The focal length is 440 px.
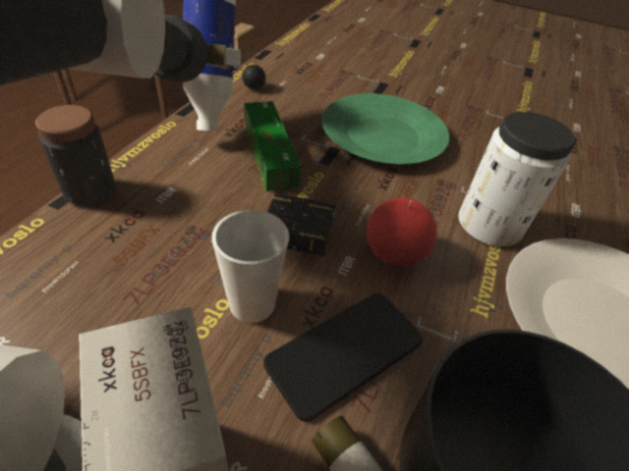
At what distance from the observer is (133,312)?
0.450 m

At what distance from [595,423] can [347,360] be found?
8.33 inches

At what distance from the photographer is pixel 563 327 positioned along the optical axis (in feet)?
1.572

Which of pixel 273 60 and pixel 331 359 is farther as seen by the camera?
pixel 273 60

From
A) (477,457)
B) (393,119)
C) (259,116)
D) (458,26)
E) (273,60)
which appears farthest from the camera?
(458,26)

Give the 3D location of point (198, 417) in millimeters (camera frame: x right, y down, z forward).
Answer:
(-56, 88, 213)

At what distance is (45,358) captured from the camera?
0.776 feet

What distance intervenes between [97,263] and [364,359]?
12.20 inches

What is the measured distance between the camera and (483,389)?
42.0 cm

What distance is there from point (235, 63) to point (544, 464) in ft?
1.745

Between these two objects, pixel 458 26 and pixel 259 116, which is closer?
pixel 259 116

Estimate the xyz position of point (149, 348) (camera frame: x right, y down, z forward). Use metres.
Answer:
(-0.088, 0.061, 0.236)

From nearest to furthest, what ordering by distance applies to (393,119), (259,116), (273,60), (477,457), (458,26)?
(477,457)
(259,116)
(393,119)
(273,60)
(458,26)

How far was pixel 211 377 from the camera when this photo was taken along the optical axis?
40.9 centimetres

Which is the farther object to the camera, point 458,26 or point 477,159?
point 458,26

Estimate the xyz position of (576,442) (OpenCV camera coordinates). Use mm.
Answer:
(228, 180, 383)

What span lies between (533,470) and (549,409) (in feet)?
0.185

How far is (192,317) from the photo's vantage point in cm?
25.1

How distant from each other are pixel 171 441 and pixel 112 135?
2095 millimetres

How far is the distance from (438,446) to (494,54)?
0.924 metres

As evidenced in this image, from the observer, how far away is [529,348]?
1.213 ft

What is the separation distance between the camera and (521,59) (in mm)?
1004

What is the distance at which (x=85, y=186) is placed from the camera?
0.525 meters
